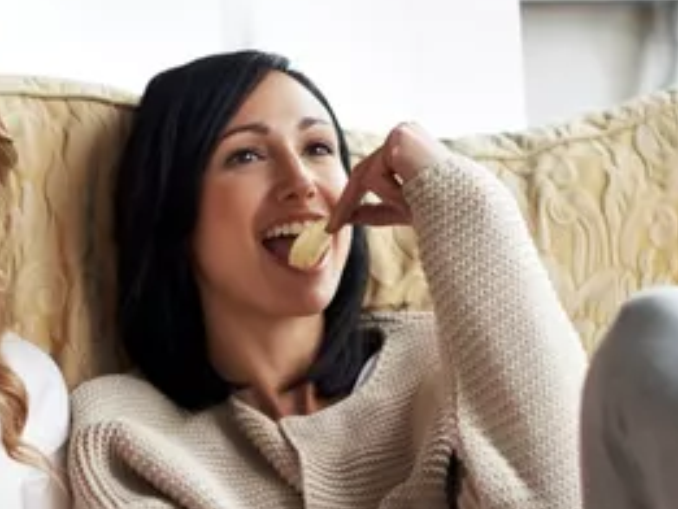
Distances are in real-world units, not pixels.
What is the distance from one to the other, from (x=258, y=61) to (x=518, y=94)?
0.60 metres

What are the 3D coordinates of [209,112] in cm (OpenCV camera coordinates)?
(-12, -13, 172)

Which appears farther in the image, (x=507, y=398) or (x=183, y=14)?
(x=183, y=14)

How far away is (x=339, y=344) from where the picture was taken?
173 centimetres

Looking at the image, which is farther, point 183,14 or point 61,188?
point 183,14

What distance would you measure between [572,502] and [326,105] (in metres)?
0.49

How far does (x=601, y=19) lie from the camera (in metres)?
2.39

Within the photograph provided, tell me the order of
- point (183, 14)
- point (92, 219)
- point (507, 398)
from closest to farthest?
point (507, 398) → point (92, 219) → point (183, 14)

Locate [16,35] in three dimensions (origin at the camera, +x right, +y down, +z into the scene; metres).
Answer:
(-0.36, -0.25, 2.13)

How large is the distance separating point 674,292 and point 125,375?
687 mm

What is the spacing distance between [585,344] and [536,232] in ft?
0.37

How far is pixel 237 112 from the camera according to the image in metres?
1.74

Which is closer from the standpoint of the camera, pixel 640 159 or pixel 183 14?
pixel 640 159

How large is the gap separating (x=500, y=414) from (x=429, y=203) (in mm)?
204

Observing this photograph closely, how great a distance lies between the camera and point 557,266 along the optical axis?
179cm

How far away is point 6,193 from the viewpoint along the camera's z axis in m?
1.71

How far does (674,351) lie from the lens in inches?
43.3

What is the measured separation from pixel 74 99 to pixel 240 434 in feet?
1.18

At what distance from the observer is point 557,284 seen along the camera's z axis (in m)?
1.79

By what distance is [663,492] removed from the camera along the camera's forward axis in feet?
3.60

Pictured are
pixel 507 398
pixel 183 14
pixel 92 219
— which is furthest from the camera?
pixel 183 14

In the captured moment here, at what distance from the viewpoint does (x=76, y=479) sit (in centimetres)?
158

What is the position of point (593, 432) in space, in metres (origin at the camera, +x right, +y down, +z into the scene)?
(0.16, 0.11, 1.20)
